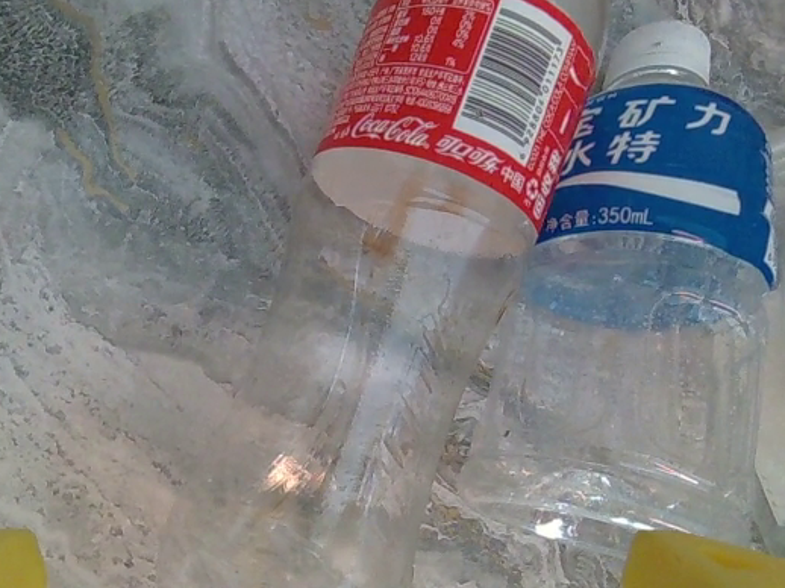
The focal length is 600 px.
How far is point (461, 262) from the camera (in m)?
0.155
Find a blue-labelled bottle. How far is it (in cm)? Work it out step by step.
Position in the image: (617, 431)
Endpoints: (531, 259), (764, 324)
Size in pixels = sqrt((764 - 531)^2 + (324 - 259)^2) = 242 px
Physical size: about 5.9 cm
Distance = focal length * physical size / size in pixels = 600 * 5.9 / 242 = 14.6 cm
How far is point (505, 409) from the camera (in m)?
0.145
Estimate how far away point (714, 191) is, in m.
0.144
